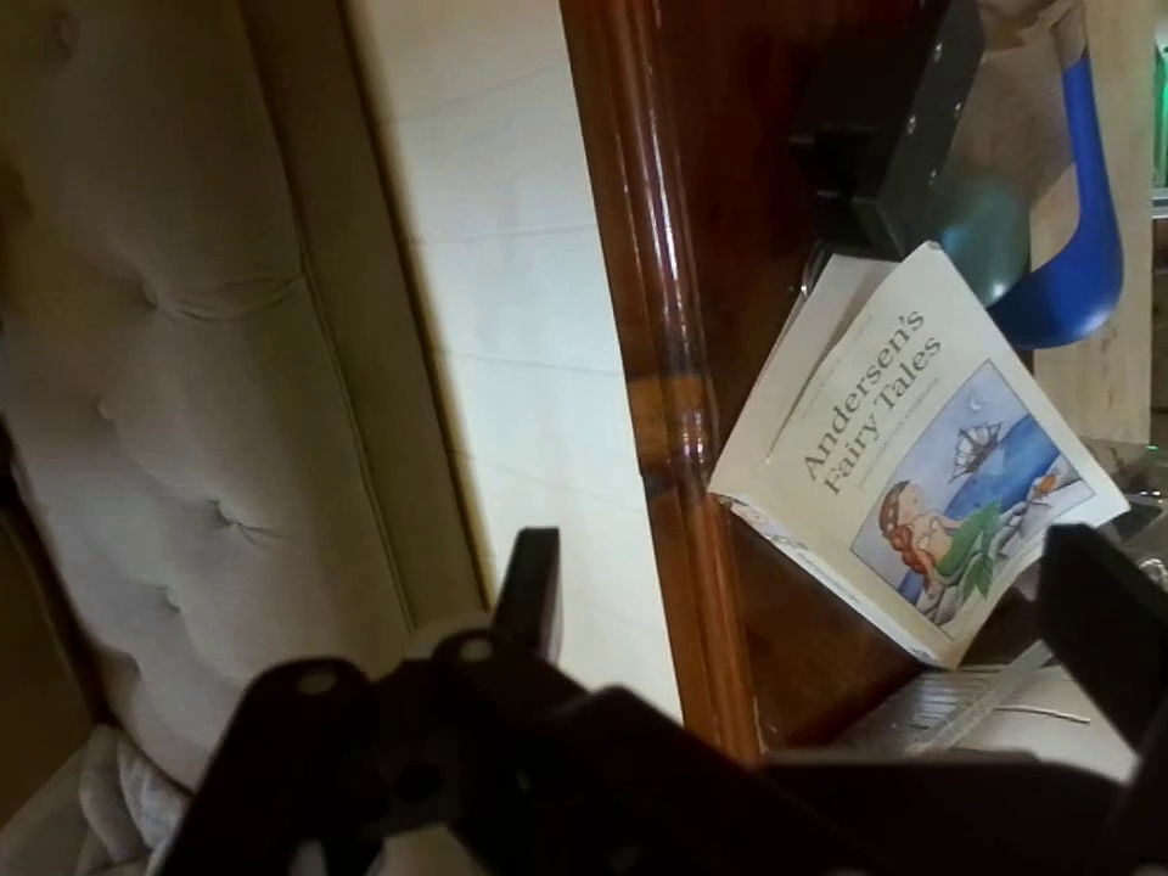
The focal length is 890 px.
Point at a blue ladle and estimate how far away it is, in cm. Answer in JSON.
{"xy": [1076, 268], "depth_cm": 42.5}
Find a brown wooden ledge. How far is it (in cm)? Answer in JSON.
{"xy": [741, 146], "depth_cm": 34.1}
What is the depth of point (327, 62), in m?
0.566
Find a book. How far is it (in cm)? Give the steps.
Location: (926, 449)
Edges: (787, 557), (1013, 353)
Size in the image = √((1013 − 787)² + (557 − 353)²) = 304 px
Actual size ≈ 13.6 cm
Depth = focal length × actual size / size in the image = 890 × 13.6 / 304 = 39.8 cm
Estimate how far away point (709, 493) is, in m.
0.361
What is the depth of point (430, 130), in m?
0.559
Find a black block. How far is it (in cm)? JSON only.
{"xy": [889, 123], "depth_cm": 32.1}
